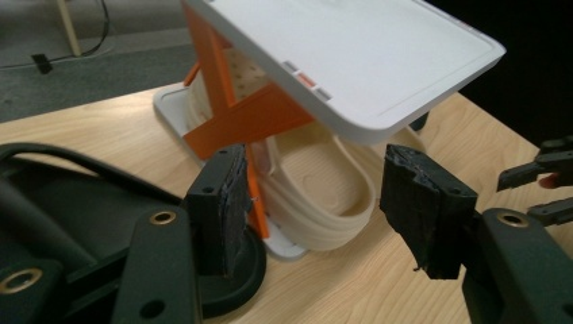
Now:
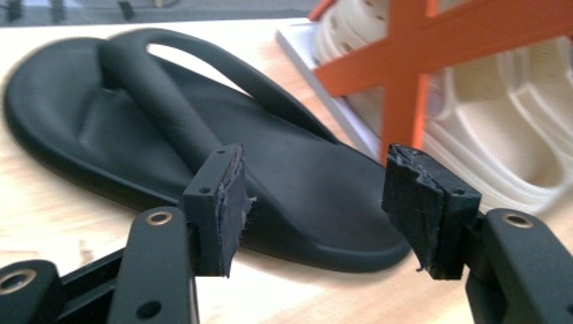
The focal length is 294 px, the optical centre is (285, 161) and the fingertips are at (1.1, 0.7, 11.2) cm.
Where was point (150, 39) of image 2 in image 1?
[14, 152]
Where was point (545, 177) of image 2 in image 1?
[361, 205]
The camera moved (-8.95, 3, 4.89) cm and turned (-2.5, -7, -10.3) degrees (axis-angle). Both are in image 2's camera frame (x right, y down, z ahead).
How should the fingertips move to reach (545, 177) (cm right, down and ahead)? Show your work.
In image 1: (361, 205)
Lens distortion: small
Corrected for the turn = (361, 205) rotated by (2.5, 7, 10.3) degrees = (392, 210)
Shift in x = 392 - 545 = -153 px
Pixels from centre = 392 - 285 = 107 px
Depth = (focal length * move right - pixels from centre * move ahead) / shift = (294 * (-8.95) - 107 * 4.89) / (-153) = (-2631.3 - 523.23) / (-153) = -3154.53 / (-153) = 20.6 cm
Right of the camera ≈ 18.5 cm
Down from the camera ≈ 1.1 cm
From the fingertips = (right, down, depth) - fingertips = (18.5, 1.1, 20.6) - (1.1, 0.7, 11.2) = (17.4, 0.4, 9.4) cm
If I closed now, would that point be between the fingertips? no
